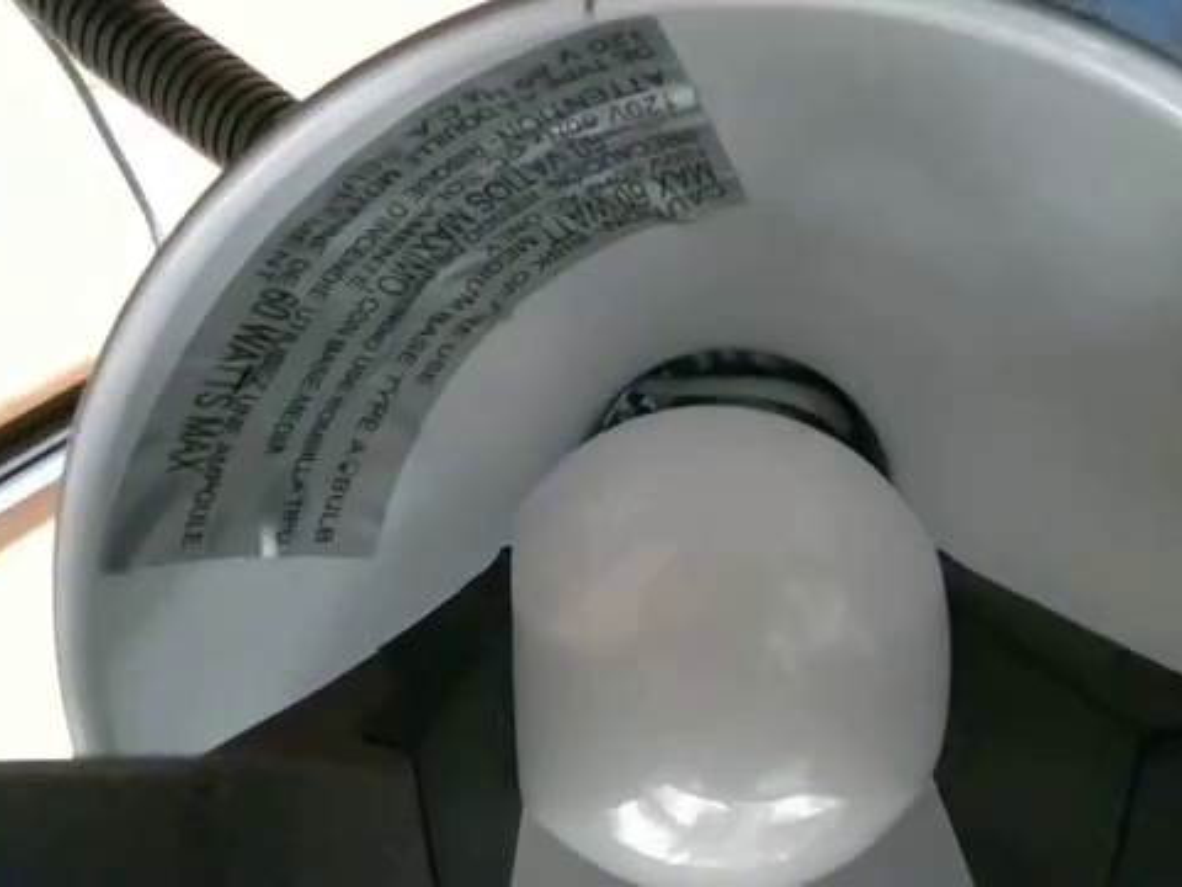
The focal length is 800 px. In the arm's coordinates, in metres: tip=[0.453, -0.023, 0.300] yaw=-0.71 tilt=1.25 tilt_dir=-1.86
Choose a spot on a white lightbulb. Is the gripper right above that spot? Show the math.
White lightbulb: pixel (732, 624)
Spot straight below the gripper: (186, 129)
Gap right in the image ≈ -0.005 m (as if seen from straight overhead; perspective puts the point's pixel right of the landing spot)
Gap up in the image ≈ 0.024 m (as if seen from straight overhead; perspective puts the point's pixel below the landing spot)
Image right, in the arm's axes = (cos(yaw), sin(yaw)) = (cos(-0.71), sin(-0.71)) = (0.758, -0.652)
Image up, in the arm's axes = (-sin(yaw), cos(yaw)) = (0.652, 0.758)
Move = gap right × image right + gap up × image up = -0.005 × (0.758, -0.652) + 0.024 × (0.652, 0.758) = (0.012, 0.021) m
Target = tip + move = (0.453, -0.023) + (0.012, 0.021) = (0.465, -0.002) m
Length of the move = √(0.012² + 0.021²) = 0.024 m
Lined up (within 0.02 m)? 0.024 ≥ 0.02, so no
